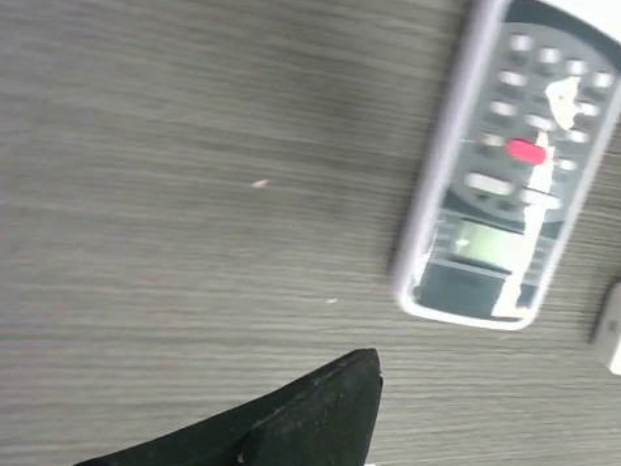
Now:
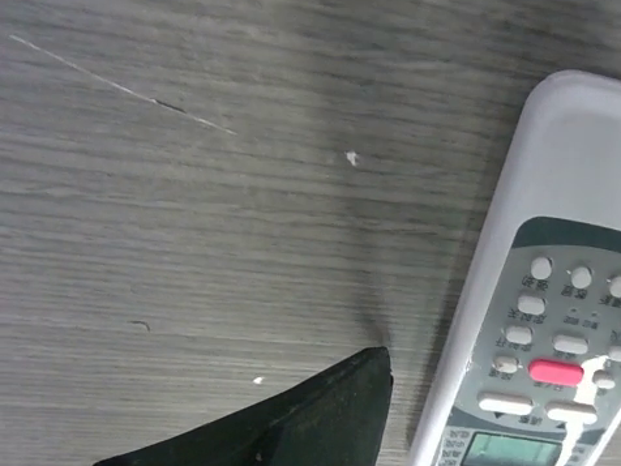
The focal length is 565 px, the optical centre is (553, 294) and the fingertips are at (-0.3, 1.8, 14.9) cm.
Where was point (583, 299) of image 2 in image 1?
[550, 78]
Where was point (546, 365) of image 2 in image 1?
[521, 145]
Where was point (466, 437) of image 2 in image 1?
[454, 224]
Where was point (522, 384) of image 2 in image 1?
[502, 164]
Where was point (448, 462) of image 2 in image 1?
[437, 254]
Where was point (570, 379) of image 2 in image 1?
[540, 160]
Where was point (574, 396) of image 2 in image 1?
[542, 181]
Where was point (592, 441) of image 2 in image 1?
[554, 235]
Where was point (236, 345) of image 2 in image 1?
[242, 140]
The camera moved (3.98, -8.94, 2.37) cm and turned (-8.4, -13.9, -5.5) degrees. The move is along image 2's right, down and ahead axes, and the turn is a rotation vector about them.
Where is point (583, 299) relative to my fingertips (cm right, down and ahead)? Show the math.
In image 1: (550, 78)
Lens distortion: small
With the camera's turn undone = (550, 78) rotated by (8.4, 13.9, 5.5) degrees = (722, -26)
Disparity in y = -26 - 299 = -325 px
Pixels from centre = -26 - 294 = -320 px
Depth = (focal length * move down - pixels from centre * move ahead) / disparity = (565 * (-8.94) - (-320) * 2.37) / (-325) = (-5051.1 - (-758.4)) / (-325) = -4292.7 / (-325) = 13.2 cm
Right of the camera = (x - centre x) * depth / focal length = (583 - 553) * 13.2 / 565 = 0.7 cm
Down from the camera = (y - centre y) * depth / focal length = (299 - 294) * 13.2 / 565 = 0.1 cm
Offset = (right, down, depth) - fingertips = (0.7, 0.1, 13.2) - (-0.3, 1.8, 14.9) = (1.0, -1.7, -1.7) cm
Is that point where the fingertips would close? no
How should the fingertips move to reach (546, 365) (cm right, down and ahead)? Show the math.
In image 1: (521, 145)
Lens distortion: small
With the camera's turn undone = (521, 145) rotated by (8.4, 13.9, 5.5) degrees = (681, 52)
Disparity in y = 52 - 365 = -313 px
Pixels from centre = 52 - 294 = -242 px
Depth = (focal length * move down - pixels from centre * move ahead) / disparity = (565 * (-8.94) - (-242) * 2.37) / (-313) = (-5051.1 - (-573.54)) / (-313) = -4477.56 / (-313) = 14.3 cm
Right of the camera = (x - centre x) * depth / focal length = (546 - 553) * 14.3 / 565 = -0.2 cm
Down from the camera = (y - centre y) * depth / focal length = (365 - 294) * 14.3 / 565 = 1.8 cm
Offset = (right, down, depth) - fingertips = (-0.2, 1.8, 14.3) - (-0.3, 1.8, 14.9) = (0.1, 0.0, -0.6) cm
Is that point where the fingertips would close? yes
